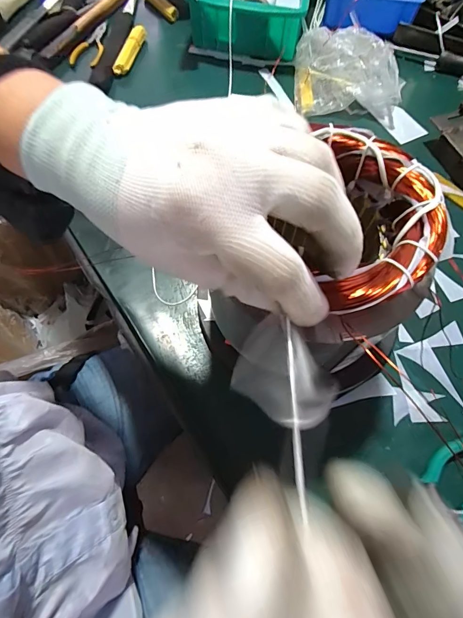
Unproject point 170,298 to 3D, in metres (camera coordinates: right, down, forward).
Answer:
(-0.064, -0.012, 0.364)

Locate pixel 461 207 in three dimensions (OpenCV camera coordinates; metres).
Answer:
(0.268, -0.120, 0.407)

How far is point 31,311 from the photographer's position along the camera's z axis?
1.000 meters

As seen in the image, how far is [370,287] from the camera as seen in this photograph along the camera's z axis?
18.1 cm

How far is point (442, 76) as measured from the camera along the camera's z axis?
1.657 feet

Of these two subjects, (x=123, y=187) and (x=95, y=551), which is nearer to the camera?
(x=123, y=187)

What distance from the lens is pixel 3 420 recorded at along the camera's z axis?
0.270 meters

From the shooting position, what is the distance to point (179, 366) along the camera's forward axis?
33.7cm

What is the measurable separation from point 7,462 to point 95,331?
1.417 feet

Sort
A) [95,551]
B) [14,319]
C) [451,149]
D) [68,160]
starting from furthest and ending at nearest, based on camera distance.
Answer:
[14,319] > [451,149] > [95,551] > [68,160]

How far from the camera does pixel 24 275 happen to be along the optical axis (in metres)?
0.870

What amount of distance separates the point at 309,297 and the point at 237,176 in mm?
60

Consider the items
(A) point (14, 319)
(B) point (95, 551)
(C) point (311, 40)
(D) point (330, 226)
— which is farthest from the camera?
(A) point (14, 319)

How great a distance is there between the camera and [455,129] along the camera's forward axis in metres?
0.419

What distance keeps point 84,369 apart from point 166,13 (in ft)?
1.956

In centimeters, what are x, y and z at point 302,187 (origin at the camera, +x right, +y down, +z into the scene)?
(2.7, -4.6, 12.9)

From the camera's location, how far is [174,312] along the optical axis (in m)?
0.359

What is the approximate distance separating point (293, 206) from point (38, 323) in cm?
106.2

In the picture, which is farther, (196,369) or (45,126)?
(196,369)

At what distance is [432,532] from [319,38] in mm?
570

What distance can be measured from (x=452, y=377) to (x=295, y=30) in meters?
0.491

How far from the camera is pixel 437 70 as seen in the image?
1.661 ft

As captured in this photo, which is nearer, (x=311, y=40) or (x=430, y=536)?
(x=430, y=536)
